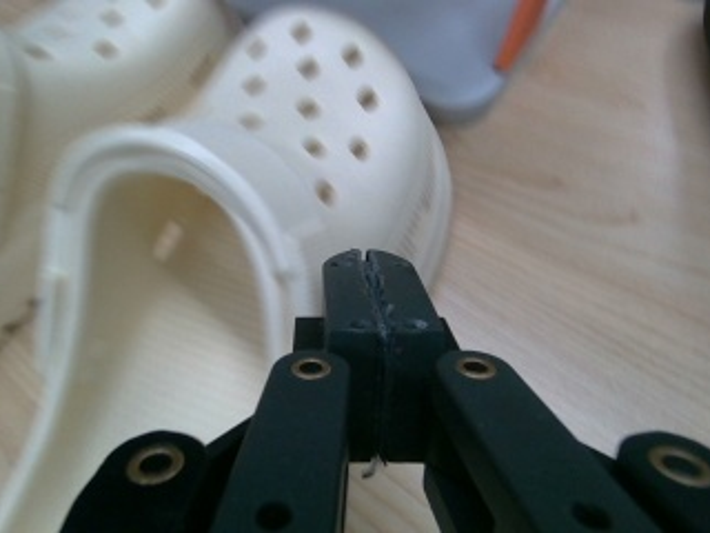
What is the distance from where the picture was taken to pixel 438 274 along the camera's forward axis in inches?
7.96

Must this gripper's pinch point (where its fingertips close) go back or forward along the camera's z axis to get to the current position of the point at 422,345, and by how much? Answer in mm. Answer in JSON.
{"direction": "back", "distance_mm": 34}

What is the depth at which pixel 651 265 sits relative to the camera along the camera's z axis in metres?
0.196

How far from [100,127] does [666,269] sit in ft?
0.790

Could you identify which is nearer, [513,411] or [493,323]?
[513,411]

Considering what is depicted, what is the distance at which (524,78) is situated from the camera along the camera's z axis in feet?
0.816

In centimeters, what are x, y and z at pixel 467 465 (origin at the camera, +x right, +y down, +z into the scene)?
(1.4, 2.5, 6.3)

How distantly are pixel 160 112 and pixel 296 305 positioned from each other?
0.505ft

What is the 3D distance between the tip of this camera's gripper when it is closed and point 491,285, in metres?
0.102

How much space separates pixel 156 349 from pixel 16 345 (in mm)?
72

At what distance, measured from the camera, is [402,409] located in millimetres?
80

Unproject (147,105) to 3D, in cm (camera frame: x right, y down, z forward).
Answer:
(-9.6, -7.4, 21.6)

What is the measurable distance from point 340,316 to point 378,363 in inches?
0.41

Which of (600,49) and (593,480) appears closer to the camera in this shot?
(593,480)

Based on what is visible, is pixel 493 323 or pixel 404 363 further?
pixel 493 323

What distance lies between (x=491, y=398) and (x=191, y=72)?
8.48 inches

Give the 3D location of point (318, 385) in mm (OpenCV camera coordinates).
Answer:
(-5, 17, 68)

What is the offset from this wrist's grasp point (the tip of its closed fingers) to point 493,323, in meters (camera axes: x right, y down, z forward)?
(0.052, 0.016, 0.080)

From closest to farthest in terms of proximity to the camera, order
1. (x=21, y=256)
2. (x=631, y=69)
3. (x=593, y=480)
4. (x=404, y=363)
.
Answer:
(x=593, y=480), (x=404, y=363), (x=21, y=256), (x=631, y=69)

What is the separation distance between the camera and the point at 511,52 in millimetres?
232

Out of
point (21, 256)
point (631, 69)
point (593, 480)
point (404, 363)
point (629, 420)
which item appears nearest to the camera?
point (593, 480)

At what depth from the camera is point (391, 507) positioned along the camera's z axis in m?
0.167

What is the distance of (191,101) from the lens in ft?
0.764

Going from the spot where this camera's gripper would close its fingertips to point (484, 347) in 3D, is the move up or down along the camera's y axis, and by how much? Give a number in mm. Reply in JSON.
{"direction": "down", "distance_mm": 25}

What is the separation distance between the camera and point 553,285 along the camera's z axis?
19.7 cm

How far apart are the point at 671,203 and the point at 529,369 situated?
0.315 ft

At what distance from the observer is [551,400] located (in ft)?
0.580
